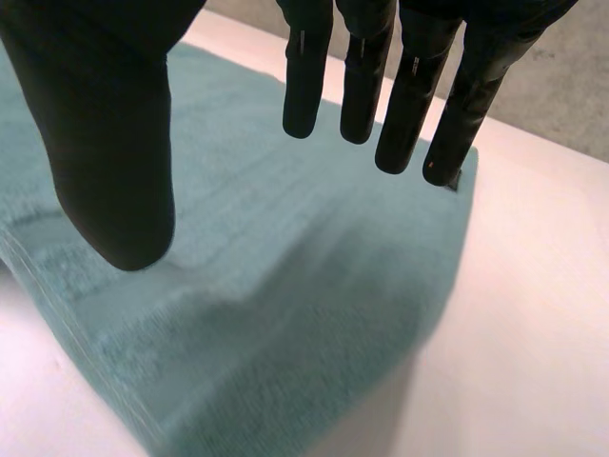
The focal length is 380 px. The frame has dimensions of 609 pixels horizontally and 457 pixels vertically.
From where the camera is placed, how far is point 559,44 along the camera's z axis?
0.535 m

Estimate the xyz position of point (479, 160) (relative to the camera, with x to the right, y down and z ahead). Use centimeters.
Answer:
(23.8, -8.7, 49.9)

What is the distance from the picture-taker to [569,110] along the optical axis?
22.41 inches

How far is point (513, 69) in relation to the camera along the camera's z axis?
1.883 feet

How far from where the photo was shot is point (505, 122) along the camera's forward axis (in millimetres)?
615

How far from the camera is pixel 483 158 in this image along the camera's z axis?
509 millimetres

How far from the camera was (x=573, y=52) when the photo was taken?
1.750ft

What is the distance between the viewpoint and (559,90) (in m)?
0.563

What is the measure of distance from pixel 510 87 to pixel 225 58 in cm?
45.1

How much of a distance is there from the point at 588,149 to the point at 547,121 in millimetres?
76

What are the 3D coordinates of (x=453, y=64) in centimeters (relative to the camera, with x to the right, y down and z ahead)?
(24.8, -26.3, 60.7)

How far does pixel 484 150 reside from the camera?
532 millimetres

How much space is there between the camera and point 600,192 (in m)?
0.486

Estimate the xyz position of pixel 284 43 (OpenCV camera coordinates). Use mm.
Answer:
(-30, -334, 686)
